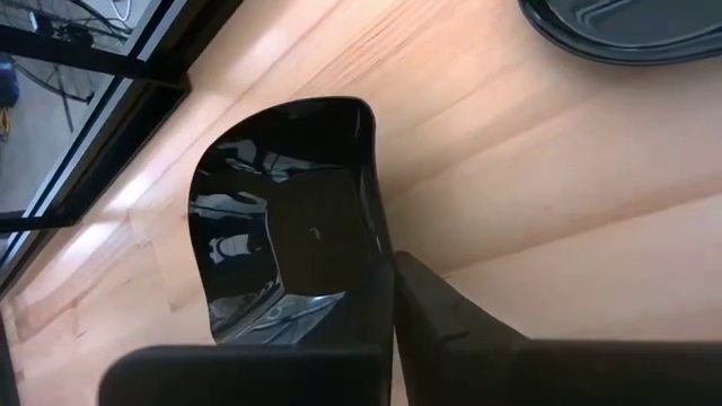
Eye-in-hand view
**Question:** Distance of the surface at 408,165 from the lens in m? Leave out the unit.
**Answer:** 0.115

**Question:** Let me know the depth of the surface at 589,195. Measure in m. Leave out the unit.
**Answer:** 0.087

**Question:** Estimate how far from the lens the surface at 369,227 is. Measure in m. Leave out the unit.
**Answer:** 0.114

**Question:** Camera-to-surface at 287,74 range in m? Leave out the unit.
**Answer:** 0.142

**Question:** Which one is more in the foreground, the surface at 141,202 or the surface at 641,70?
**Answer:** surface at 641,70

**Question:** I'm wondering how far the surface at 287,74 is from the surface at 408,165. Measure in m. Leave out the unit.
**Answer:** 0.064

